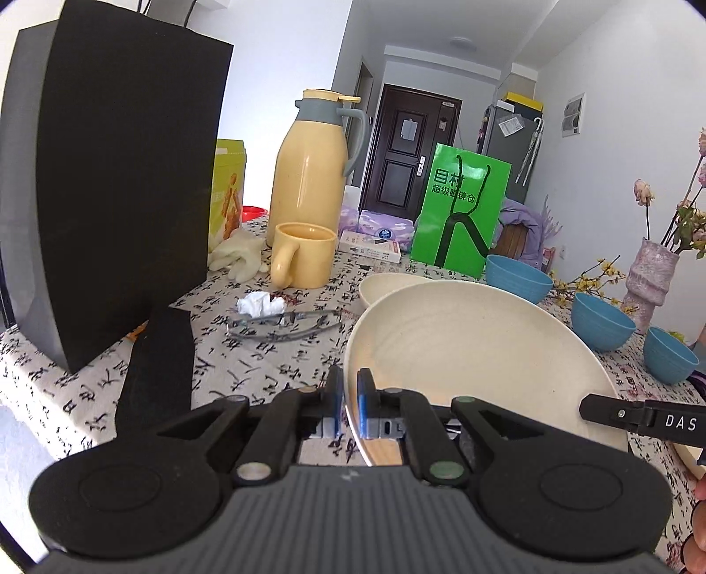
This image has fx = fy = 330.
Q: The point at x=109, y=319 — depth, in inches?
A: 10.0 in.
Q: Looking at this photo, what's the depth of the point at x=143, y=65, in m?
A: 0.195 m.
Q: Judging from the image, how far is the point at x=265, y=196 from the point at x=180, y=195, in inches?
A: 108.3 in.
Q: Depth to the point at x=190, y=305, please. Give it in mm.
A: 363 mm.
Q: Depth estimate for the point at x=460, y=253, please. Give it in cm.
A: 69.0 cm.
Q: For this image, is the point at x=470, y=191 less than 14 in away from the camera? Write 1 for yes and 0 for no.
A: 0
